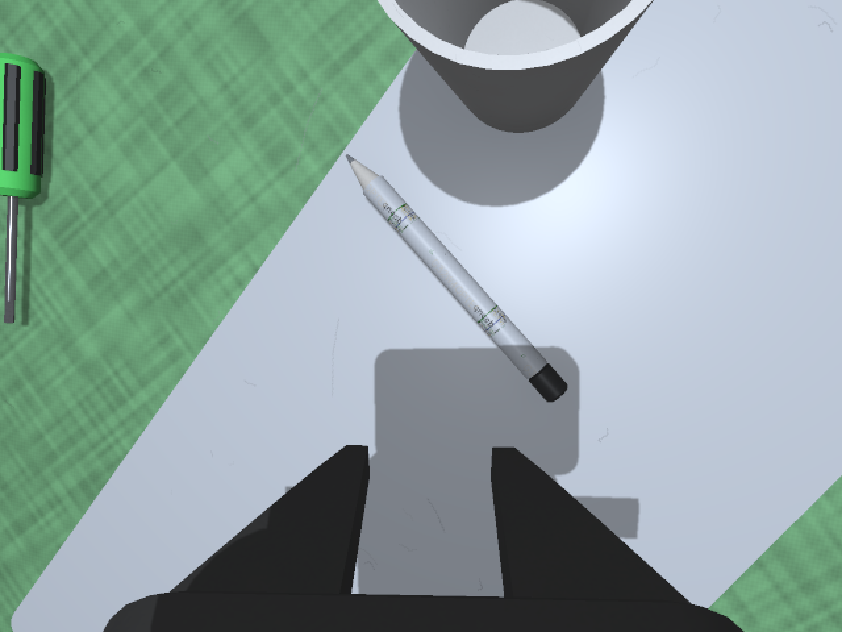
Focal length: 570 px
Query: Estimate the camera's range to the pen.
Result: 21.7 centimetres
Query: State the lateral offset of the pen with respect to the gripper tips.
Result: 1.0 centimetres to the right
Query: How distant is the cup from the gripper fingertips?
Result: 16.9 centimetres
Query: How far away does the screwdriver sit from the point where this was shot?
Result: 24.0 centimetres
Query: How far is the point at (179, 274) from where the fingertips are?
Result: 17.6 centimetres
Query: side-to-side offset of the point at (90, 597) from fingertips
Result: 16.0 centimetres to the left
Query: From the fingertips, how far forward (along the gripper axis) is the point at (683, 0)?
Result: 14.3 centimetres
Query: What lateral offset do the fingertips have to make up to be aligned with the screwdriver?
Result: 17.4 centimetres to the left
